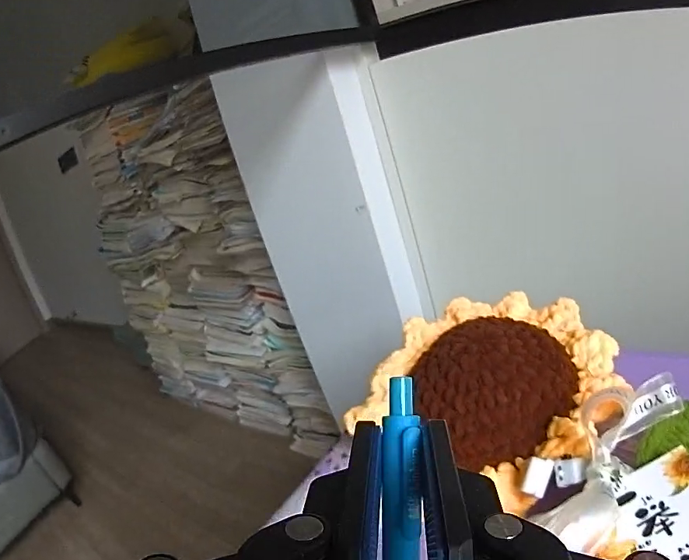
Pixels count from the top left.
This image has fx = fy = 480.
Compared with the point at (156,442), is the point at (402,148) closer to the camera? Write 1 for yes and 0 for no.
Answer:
1
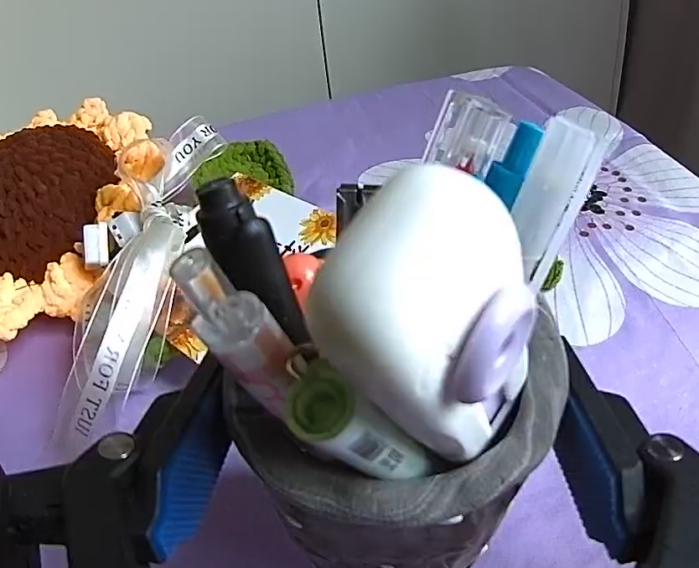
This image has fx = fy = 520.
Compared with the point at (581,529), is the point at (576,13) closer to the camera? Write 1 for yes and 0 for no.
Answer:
0
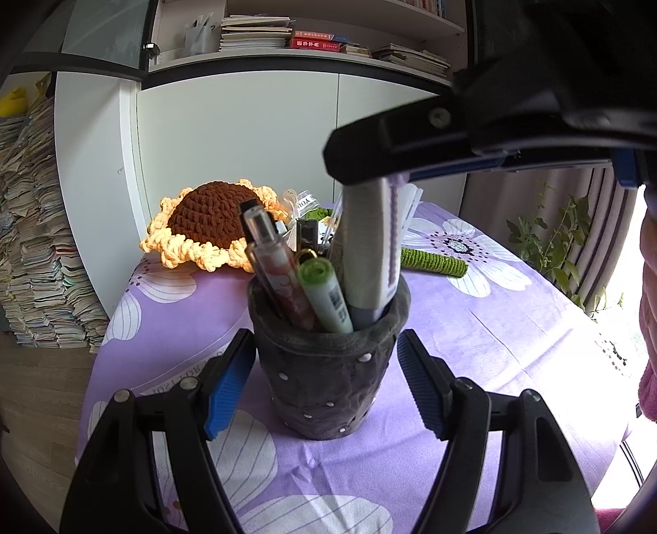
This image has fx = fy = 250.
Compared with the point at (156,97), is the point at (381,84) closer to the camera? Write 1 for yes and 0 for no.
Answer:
0
